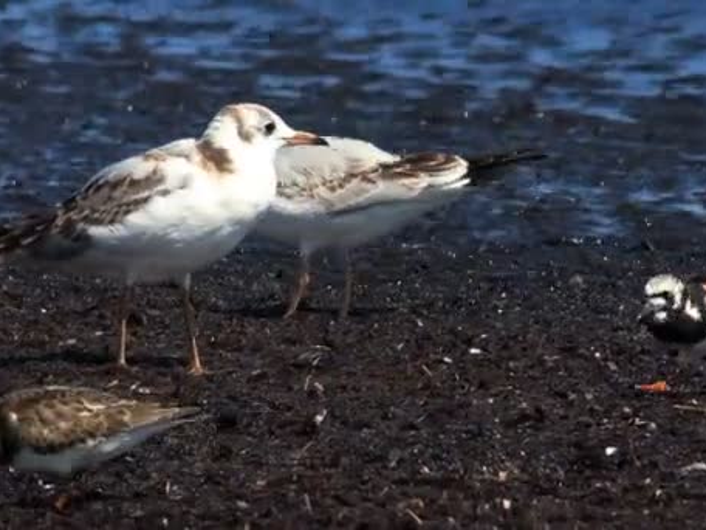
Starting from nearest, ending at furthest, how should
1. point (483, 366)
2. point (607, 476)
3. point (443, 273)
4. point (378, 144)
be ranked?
point (607, 476) → point (483, 366) → point (443, 273) → point (378, 144)

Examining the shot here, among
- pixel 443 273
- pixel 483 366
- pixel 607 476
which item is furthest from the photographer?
pixel 443 273

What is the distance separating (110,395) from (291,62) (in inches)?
361

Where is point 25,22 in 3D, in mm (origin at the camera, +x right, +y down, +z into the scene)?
(-2762, -2044, 20720)

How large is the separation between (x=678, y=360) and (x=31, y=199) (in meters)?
5.28

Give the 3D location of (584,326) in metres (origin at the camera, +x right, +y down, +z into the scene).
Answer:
(1.22, 0.32, 12.86)

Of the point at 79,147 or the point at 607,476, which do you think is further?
the point at 79,147

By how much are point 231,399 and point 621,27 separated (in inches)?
357

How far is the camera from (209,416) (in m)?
10.9

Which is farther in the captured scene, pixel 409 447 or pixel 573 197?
pixel 573 197

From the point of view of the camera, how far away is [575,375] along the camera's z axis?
11.7 meters

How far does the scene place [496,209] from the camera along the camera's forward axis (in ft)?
50.4

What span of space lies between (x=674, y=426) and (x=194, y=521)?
235 centimetres

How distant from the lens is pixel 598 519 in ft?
31.7

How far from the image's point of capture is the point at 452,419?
430 inches

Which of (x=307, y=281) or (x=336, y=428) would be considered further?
(x=307, y=281)

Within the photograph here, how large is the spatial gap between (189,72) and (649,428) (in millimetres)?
8854

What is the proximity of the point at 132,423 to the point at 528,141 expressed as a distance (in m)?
7.50

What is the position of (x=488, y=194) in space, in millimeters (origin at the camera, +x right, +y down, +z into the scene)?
(866, -450, 15652)

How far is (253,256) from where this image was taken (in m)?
14.7

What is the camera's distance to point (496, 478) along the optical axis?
10109 mm

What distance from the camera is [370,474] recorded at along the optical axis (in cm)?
1016

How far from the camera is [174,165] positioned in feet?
39.0
